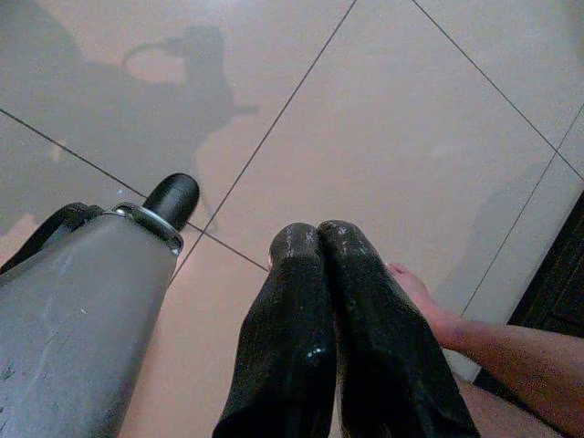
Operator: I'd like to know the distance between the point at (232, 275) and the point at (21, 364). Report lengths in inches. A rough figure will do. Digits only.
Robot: 22
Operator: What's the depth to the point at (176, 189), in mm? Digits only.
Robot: 575
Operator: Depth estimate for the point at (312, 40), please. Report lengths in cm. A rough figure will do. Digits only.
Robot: 64
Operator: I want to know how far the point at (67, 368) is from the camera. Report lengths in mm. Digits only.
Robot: 109
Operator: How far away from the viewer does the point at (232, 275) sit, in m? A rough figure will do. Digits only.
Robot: 0.65
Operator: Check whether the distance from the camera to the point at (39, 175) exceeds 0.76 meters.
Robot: no
